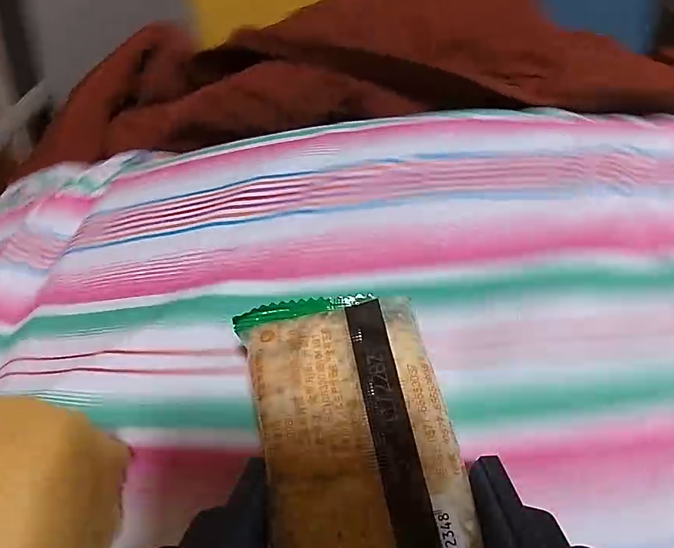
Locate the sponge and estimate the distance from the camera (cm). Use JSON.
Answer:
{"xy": [20, 496], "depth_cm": 9.3}

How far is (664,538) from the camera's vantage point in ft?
0.295

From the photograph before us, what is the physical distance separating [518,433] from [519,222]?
0.293ft

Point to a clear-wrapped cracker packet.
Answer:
(349, 420)

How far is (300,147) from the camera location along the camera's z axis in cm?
25.3

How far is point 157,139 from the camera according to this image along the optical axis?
35.2 centimetres

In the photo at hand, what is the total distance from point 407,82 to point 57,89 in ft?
2.659

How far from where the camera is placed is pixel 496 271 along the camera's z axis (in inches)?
6.48

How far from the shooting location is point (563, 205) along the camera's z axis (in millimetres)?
181

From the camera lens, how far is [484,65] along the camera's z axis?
305 millimetres

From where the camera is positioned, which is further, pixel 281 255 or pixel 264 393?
pixel 281 255

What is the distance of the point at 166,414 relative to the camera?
15.1 cm

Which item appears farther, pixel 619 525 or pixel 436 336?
pixel 436 336

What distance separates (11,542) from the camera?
0.275 feet

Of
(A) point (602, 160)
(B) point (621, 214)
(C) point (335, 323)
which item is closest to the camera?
(C) point (335, 323)

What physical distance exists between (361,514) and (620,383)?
0.090 m

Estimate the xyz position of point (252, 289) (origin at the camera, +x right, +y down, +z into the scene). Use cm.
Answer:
(-3.3, 0.5, 18.3)

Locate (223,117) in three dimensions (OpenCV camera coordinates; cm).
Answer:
(-8.8, -12.2, 34.7)

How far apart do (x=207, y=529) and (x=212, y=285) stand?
12.0cm
